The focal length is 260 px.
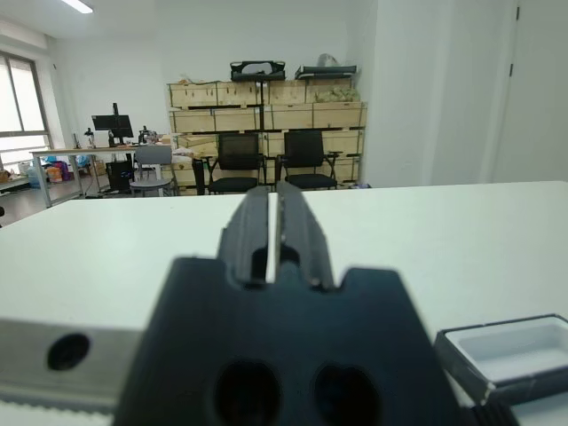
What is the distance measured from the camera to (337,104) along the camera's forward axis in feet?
8.781

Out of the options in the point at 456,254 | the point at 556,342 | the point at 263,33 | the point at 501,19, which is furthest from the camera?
the point at 263,33

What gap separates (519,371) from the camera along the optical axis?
0.170 m

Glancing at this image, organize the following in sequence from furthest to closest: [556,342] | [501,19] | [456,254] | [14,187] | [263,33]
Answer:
[14,187] → [263,33] → [501,19] → [456,254] → [556,342]

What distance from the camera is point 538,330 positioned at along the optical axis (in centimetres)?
19.2

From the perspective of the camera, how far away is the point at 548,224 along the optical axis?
0.432m

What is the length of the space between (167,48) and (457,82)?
9.558 ft

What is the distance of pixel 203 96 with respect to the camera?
112.36 inches

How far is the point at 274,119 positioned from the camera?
288.7 cm

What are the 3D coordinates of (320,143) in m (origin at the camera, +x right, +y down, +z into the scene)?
(0.513, -0.736, 2.691)

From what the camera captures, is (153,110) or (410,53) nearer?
(410,53)

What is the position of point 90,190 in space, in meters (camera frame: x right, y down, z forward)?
(-2.684, -0.363, 3.872)

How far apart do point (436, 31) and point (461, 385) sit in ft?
9.733

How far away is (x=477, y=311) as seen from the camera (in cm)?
24.0

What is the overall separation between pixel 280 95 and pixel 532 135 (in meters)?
2.202

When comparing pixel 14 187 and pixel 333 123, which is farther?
pixel 14 187

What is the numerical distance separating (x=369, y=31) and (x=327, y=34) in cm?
62.0

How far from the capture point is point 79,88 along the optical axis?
4.323 m

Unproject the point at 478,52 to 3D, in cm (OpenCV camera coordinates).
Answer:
(176.6, -137.8, 216.8)

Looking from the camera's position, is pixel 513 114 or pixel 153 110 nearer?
pixel 513 114

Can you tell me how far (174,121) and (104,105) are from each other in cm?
229.5

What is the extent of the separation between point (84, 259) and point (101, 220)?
18.5 cm

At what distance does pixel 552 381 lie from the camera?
5.81 inches
